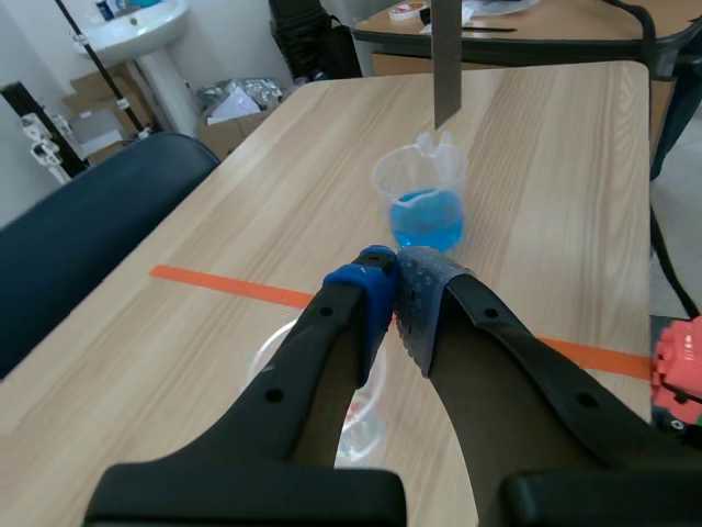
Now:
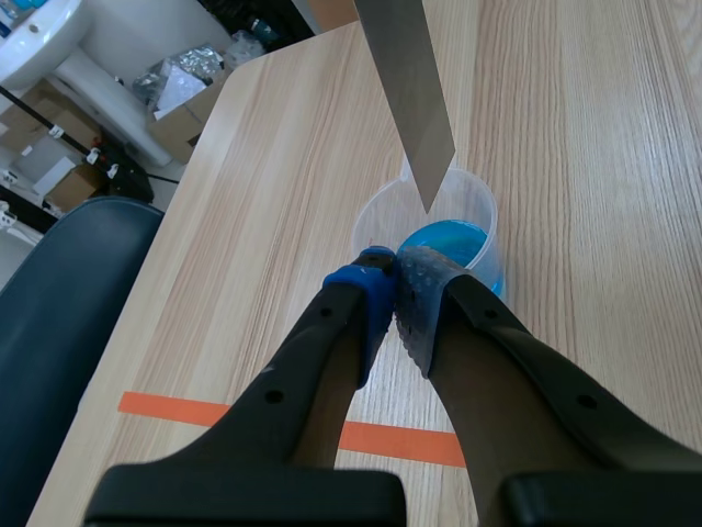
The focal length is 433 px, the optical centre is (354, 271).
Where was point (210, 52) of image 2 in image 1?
[273, 85]
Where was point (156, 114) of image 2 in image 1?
[209, 119]
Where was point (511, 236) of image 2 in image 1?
[476, 215]
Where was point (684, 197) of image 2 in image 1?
[590, 212]
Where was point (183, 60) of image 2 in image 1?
[248, 85]
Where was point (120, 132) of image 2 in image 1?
[170, 125]
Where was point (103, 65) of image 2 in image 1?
[178, 67]
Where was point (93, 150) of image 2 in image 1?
[146, 130]
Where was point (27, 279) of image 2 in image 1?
[105, 172]
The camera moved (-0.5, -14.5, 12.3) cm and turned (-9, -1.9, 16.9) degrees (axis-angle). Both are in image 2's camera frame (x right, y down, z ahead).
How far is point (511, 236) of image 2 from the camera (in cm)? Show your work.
In image 1: (476, 215)
Lens distortion: small
Without the rotation = (476, 215) rotated by (9, 1.9, -16.9) degrees = (464, 106)
Parallax in y = 106 - 236 = -130 px
Pixels from centre = 106 - 271 = -165 px
Depth = (focal length × move down - pixels from centre × move ahead) / parallax = (433 × (-14.5) - (-165) × 12.3) / (-130) = (-6278.5 - (-2029.5)) / (-130) = -4249 / (-130) = 32.7 cm
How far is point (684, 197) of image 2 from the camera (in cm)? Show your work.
In image 1: (590, 212)
Lens distortion: small
Without the rotation = (590, 212) rotated by (9, 1.9, -16.9) degrees = (581, 66)
Parallax in y = 66 - 197 = -131 px
Pixels from centre = 66 - 271 = -205 px
Depth = (focal length × move down - pixels from centre × move ahead) / parallax = (433 × (-14.5) - (-205) × 12.3) / (-131) = (-6278.5 - (-2521.5)) / (-131) = -3757 / (-131) = 28.7 cm
